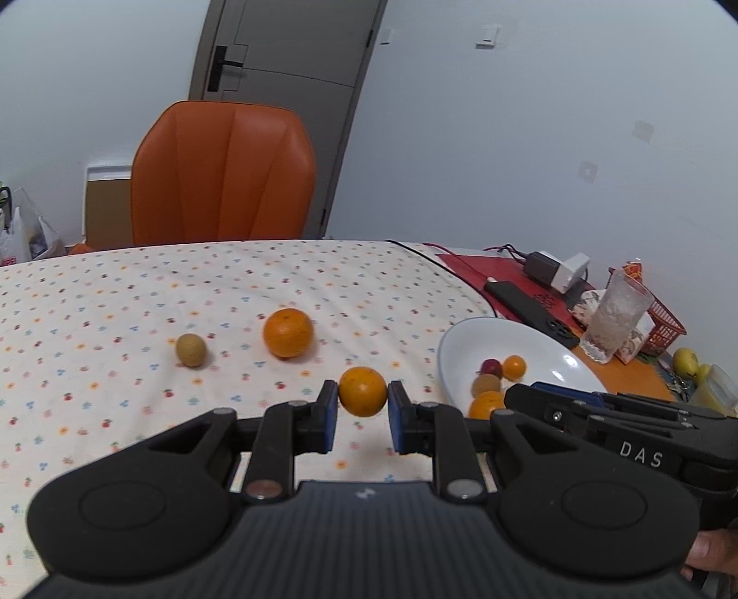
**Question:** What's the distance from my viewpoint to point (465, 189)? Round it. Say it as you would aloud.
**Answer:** one hundred twelve centimetres

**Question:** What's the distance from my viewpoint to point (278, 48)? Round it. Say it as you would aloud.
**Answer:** one hundred thirty centimetres

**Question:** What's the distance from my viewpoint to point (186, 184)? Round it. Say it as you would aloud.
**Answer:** seventy-seven centimetres

